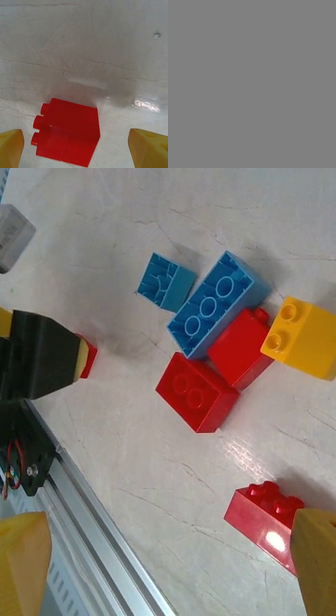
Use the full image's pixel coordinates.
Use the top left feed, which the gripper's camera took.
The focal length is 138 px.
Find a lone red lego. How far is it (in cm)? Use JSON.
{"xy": [67, 136], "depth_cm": 8.7}
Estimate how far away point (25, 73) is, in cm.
10.7
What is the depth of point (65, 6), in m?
0.09
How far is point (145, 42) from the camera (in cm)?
9.1
